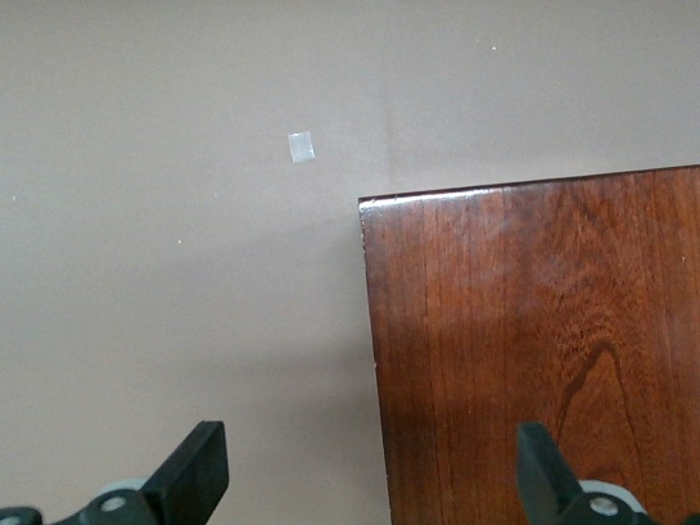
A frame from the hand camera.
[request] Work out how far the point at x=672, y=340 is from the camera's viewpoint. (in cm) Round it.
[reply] 33 cm
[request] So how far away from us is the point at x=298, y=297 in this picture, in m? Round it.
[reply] 0.54 m
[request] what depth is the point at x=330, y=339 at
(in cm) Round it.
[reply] 54 cm
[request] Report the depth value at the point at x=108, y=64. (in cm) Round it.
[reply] 54 cm
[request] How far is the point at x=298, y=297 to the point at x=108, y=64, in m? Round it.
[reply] 0.32 m
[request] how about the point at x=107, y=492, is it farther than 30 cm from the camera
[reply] no
